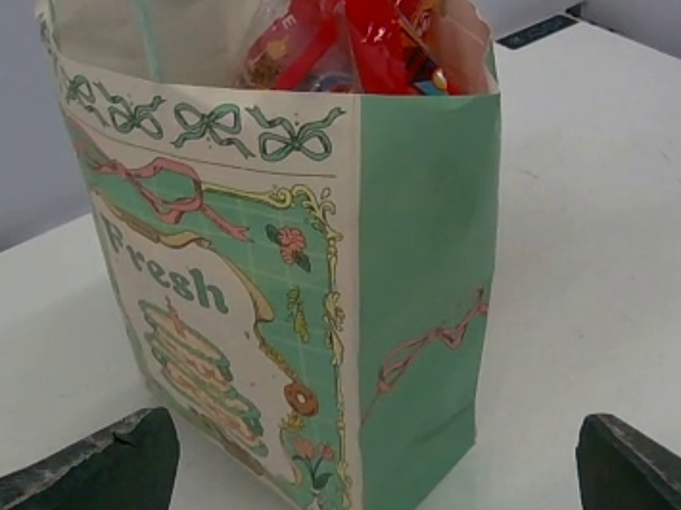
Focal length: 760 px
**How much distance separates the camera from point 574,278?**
22.5 in.

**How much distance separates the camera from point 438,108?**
10.4 in.

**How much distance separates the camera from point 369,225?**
11.0 in.

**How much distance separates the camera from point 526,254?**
23.6 in.

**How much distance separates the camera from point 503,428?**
18.5 in.

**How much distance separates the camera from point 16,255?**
26.7 in.

